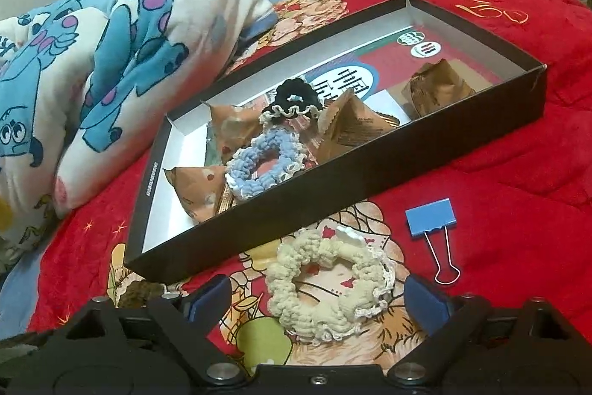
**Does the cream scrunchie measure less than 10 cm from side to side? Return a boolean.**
true

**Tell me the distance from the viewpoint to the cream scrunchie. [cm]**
14.3 cm

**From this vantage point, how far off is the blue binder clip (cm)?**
15.9 cm

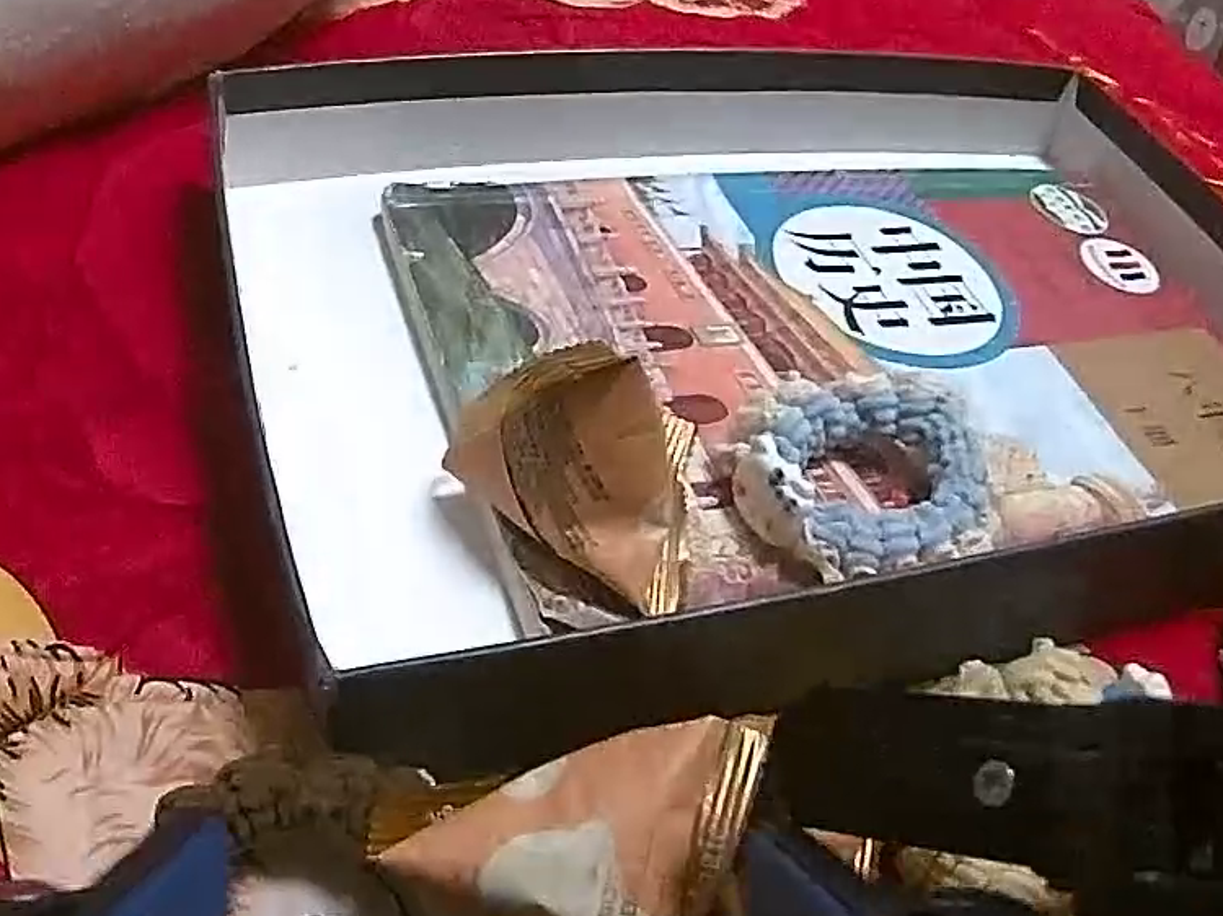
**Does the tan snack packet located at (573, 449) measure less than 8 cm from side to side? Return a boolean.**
true

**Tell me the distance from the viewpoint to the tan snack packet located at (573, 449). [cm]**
22.9 cm

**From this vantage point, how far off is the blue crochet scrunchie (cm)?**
27.2 cm

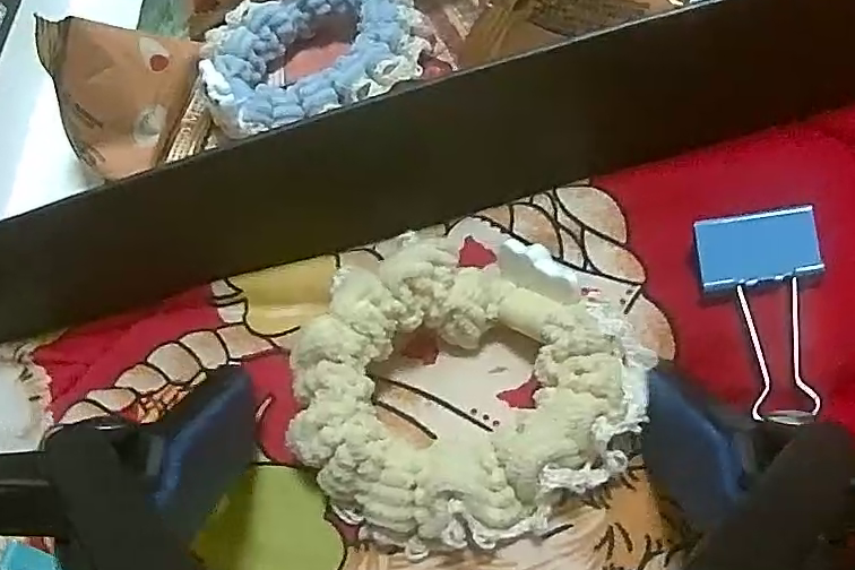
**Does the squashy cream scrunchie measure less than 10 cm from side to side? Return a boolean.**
true

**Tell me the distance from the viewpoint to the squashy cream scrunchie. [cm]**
13.4 cm

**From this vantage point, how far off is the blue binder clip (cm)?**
15.8 cm

